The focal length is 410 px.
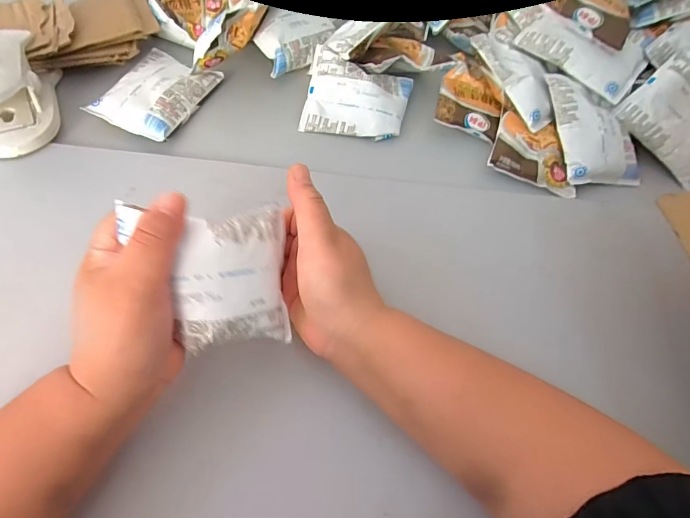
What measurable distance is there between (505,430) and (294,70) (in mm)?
437

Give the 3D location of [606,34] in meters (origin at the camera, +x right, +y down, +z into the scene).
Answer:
(0.279, -0.243, 0.475)

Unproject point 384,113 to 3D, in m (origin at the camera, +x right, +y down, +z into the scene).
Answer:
(0.042, -0.161, 0.462)

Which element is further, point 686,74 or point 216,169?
point 686,74

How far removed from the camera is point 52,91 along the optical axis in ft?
1.396

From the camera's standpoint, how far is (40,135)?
38.0 centimetres

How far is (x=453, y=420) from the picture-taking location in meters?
0.260

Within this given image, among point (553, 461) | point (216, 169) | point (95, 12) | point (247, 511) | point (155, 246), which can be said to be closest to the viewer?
point (155, 246)

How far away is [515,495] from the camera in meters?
0.245

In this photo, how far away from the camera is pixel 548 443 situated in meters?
0.247

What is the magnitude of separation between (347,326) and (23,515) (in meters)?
0.204

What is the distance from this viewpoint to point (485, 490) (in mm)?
257

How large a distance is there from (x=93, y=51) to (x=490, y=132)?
453 mm

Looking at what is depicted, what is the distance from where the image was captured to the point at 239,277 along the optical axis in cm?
25.4

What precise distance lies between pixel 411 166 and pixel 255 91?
0.678ft

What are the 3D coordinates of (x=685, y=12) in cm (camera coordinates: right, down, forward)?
(37.8, -27.6, 50.3)

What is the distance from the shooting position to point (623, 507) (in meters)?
0.229

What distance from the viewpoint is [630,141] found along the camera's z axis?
18.95 inches

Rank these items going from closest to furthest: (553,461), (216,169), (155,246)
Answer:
1. (155,246)
2. (553,461)
3. (216,169)

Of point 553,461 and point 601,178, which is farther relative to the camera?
point 601,178

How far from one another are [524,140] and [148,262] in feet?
1.347

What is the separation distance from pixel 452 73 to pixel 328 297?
0.360m

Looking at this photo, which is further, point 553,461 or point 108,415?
point 553,461
